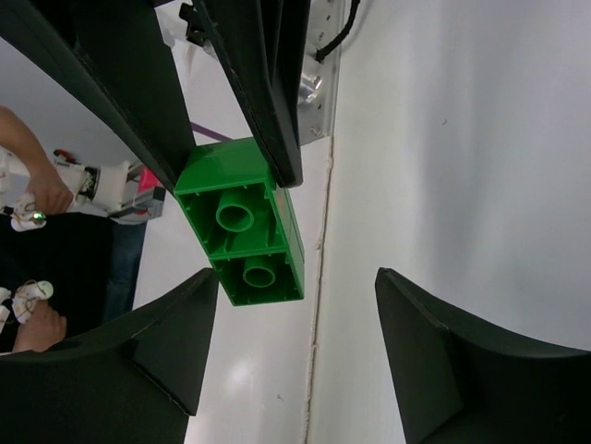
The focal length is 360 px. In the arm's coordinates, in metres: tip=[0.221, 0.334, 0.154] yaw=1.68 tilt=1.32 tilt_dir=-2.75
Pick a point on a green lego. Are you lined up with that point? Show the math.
Green lego: pixel (241, 216)
Where the gripper would land, going straight down: (295, 279)
Error right in the picture ≈ 0.007 m, ignoring height (the point only appears left of the landing spot because of the viewpoint)
Error up in the picture ≈ 0.017 m
Picture right, in the arm's axes = (cos(yaw), sin(yaw)) = (cos(1.68), sin(1.68)) = (-0.109, 0.994)
Picture up, in the arm's axes = (-sin(yaw), cos(yaw)) = (-0.994, -0.109)
Move = error right * picture right + error up * picture up = 0.007 * (-0.109, 0.994) + 0.017 * (-0.994, -0.109) = (-0.018, 0.005) m
Goal = tip + move = (0.221, 0.334) + (-0.018, 0.005) = (0.203, 0.339) m
Length of the move = sqrt((-0.018)^2 + 0.005^2) = 0.019 m
Lined up (within 0.02 m)? 0.019 < 0.02, so yes
